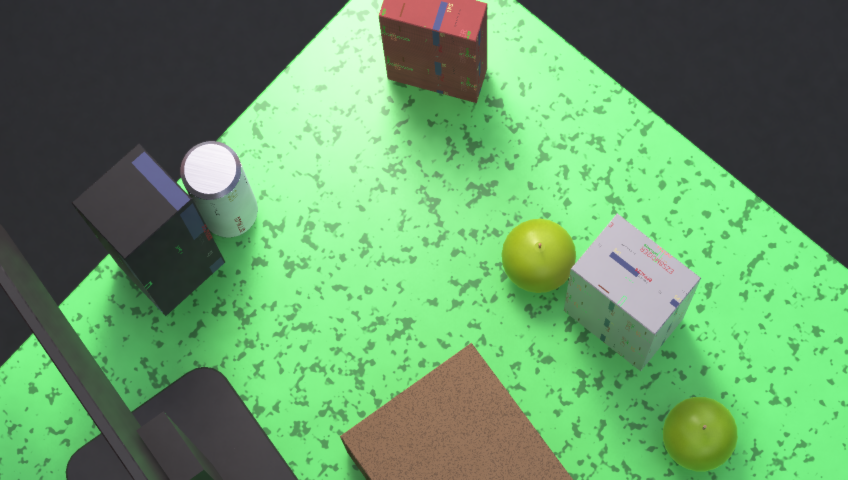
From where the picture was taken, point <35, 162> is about two hundred eighty centimetres away.
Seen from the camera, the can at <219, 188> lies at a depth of one hundred sixty-seven centimetres.
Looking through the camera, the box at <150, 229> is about one hundred fifty-nine centimetres away.
